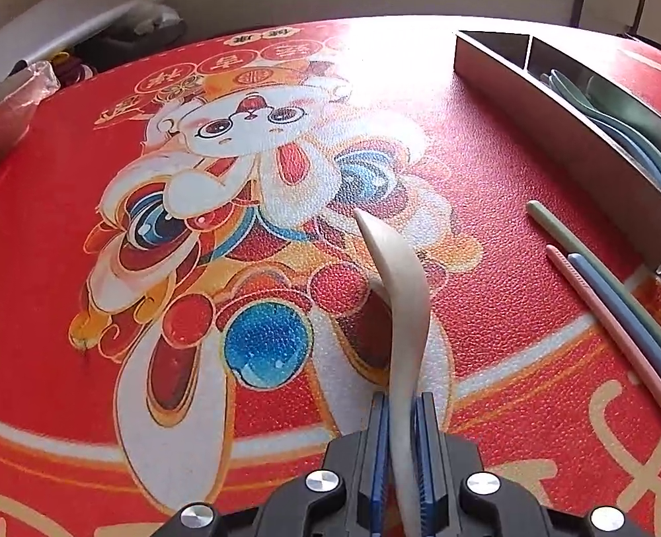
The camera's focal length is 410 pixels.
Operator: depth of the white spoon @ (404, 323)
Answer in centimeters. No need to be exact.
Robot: 13cm
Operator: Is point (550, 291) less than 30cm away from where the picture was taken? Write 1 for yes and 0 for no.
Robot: 1
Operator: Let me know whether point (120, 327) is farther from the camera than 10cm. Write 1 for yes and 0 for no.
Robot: 1
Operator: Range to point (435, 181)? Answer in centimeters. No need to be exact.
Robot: 21cm
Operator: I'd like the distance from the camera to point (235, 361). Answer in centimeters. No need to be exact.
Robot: 15cm
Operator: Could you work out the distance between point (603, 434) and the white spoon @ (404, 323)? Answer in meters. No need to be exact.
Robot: 0.08m
